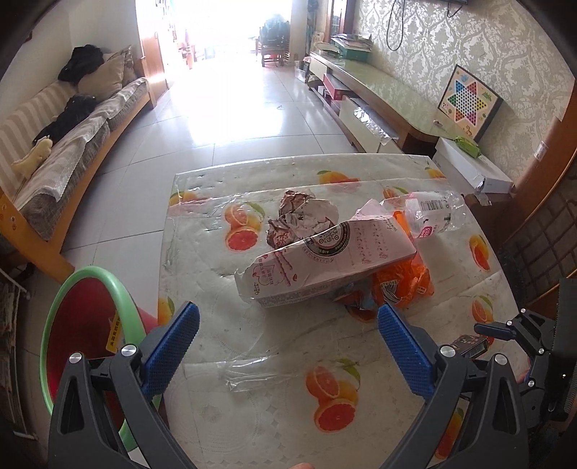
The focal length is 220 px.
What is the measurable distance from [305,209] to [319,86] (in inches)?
67.45

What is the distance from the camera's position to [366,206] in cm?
21.9

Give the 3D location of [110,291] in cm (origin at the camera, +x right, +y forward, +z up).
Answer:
(-19.4, 17.9, -5.3)

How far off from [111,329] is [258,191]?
32.9 centimetres

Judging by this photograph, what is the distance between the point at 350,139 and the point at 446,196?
1.076 meters

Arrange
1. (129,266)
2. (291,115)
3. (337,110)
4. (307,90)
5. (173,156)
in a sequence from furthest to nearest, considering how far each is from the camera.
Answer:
(307,90) > (291,115) > (337,110) > (173,156) > (129,266)

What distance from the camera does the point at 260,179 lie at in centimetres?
33.6

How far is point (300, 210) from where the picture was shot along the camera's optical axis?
23.7 cm

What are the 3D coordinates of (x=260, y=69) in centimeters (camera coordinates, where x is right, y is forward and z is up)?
(-37.1, 222.8, 226.5)

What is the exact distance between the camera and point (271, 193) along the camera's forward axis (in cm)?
32.0

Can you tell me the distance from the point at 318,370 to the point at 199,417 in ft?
0.436

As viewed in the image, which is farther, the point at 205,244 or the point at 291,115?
the point at 291,115

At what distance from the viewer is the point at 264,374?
19.0cm

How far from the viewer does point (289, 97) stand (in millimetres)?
1594

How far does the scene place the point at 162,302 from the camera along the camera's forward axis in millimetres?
223

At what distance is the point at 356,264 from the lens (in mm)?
180

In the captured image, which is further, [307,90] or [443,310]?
[307,90]

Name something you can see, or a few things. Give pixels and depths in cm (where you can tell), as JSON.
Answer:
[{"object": "low cabinet", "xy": [378, 93], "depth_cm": 77.2}, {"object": "clear plastic bottle", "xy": [432, 213]}, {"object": "orange wrapper", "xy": [404, 285], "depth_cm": 19.1}, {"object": "table", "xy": [223, 339], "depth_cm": 20.8}, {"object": "pink carton", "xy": [325, 260], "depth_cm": 18.0}, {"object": "sofa", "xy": [72, 144]}]
